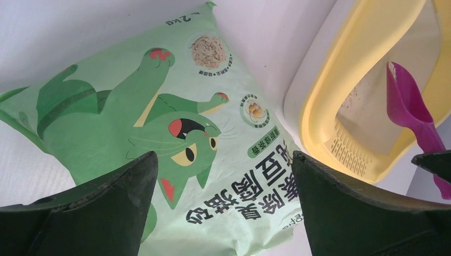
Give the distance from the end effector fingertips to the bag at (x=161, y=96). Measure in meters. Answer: Approx. 0.10 m
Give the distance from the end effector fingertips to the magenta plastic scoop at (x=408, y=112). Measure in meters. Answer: Approx. 0.36 m
